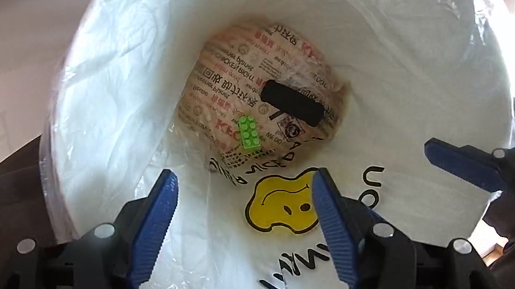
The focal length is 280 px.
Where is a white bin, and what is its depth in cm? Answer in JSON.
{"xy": [453, 57], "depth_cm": 12.2}
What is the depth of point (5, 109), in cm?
35.3
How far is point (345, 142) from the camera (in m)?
0.30
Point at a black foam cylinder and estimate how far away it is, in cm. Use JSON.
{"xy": [293, 106], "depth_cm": 37.5}
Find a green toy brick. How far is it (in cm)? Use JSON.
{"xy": [249, 135], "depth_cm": 38.0}
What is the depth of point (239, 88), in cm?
37.2
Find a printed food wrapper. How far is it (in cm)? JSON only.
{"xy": [240, 71], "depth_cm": 36.8}
